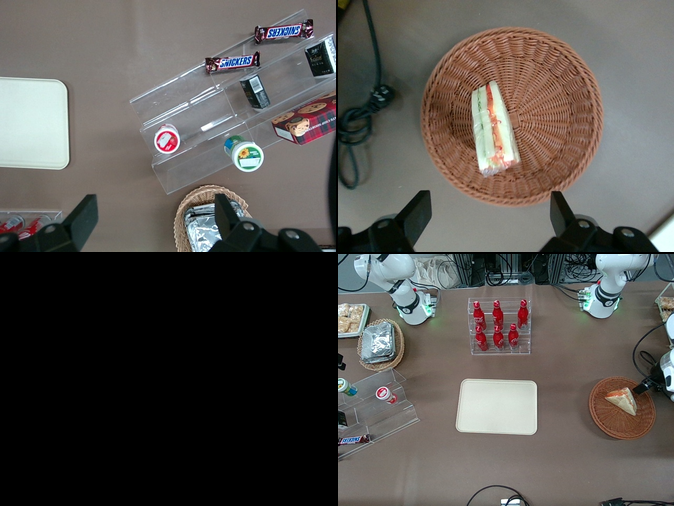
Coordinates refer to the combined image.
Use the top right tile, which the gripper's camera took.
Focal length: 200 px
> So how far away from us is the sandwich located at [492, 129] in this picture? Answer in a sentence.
The depth is 28.4 cm.
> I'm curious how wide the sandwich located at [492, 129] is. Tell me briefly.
About 5.6 cm, judging by the image.
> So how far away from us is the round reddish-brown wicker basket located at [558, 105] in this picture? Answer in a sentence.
It's roughly 35.5 cm from the lens.
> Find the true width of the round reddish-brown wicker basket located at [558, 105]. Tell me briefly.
About 28.7 cm, judging by the image.
